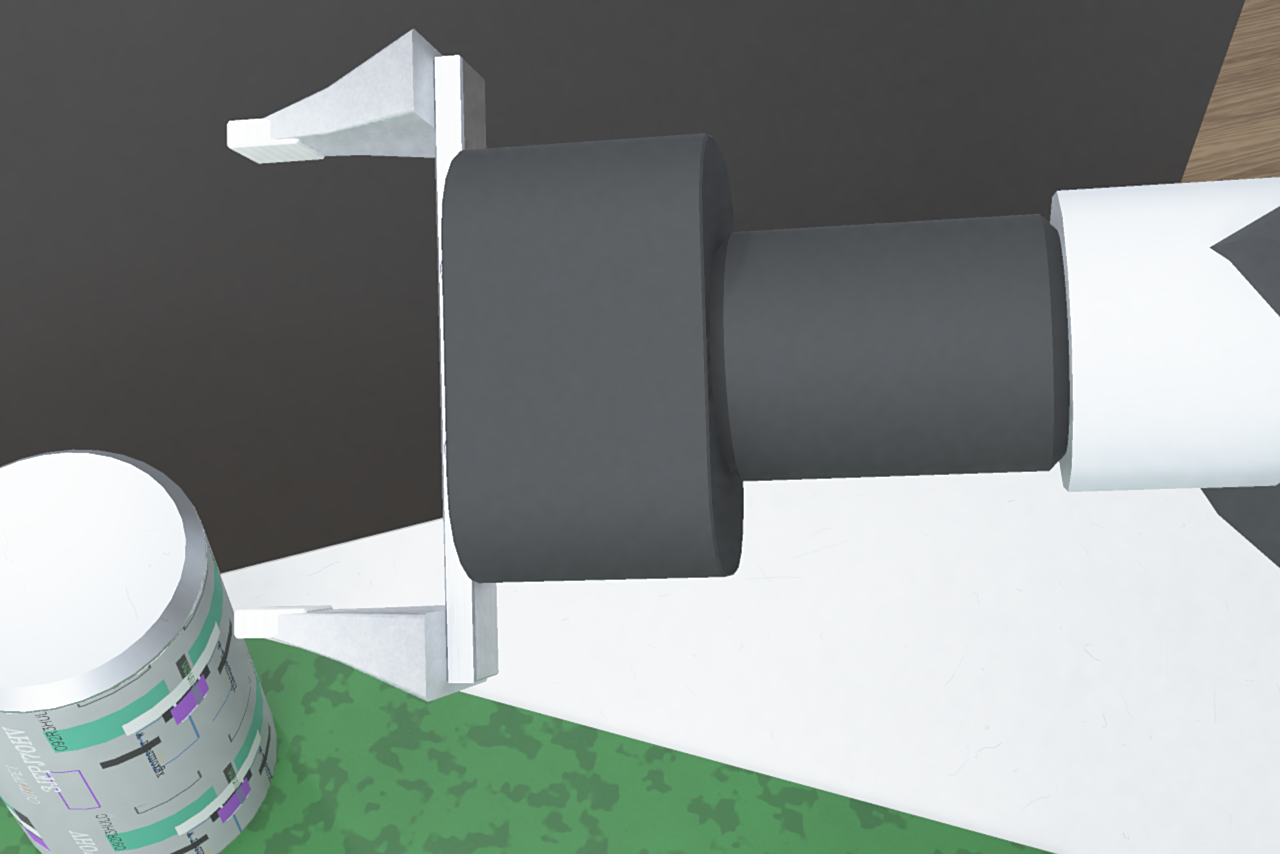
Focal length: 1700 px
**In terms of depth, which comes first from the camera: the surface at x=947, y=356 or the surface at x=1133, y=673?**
the surface at x=947, y=356

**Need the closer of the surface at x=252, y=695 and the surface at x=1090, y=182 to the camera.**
the surface at x=252, y=695

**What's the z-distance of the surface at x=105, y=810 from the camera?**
0.429 meters

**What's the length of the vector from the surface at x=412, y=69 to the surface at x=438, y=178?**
0.023 meters

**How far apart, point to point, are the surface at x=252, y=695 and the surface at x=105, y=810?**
0.049 meters

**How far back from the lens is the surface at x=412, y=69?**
0.323 meters

